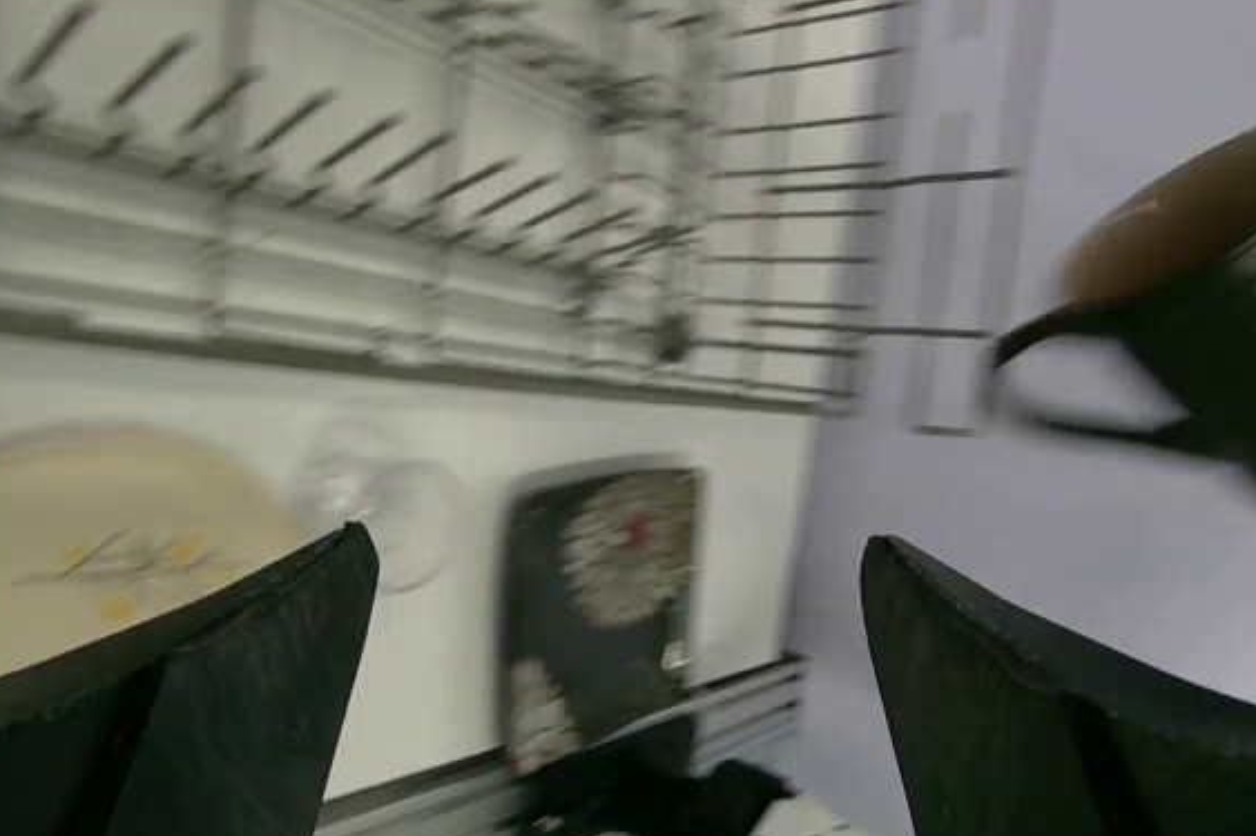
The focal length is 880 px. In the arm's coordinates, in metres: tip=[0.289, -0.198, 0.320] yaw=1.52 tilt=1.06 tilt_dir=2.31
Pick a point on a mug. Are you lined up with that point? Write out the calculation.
Mug: at (1225, 273)
Spot straight below the gripper: (16, 379)
Offset right in the picture ≈ 0.115 m
Offset up in the picture ≈ 0.047 m
Picture right, in the arm's axes = (cos(yaw), sin(yaw)) = (cos(1.52), sin(1.52)) = (0.051, 0.999)
Picture up, in the arm's axes = (-sin(yaw), cos(yaw)) = (-0.999, 0.051)
Move = offset right × picture right + offset up × picture up = 0.115 × (0.051, 0.999) + 0.047 × (-0.999, 0.051) = (-0.041, 0.117) m
New position = tip + move = (0.289, -0.198) + (-0.041, 0.117) = (0.248, -0.081) m
Distance to move = √((-0.041)² + 0.117²) = 0.124 m
Lined up (within 0.02 m)? 0.124 ≥ 0.02, so no
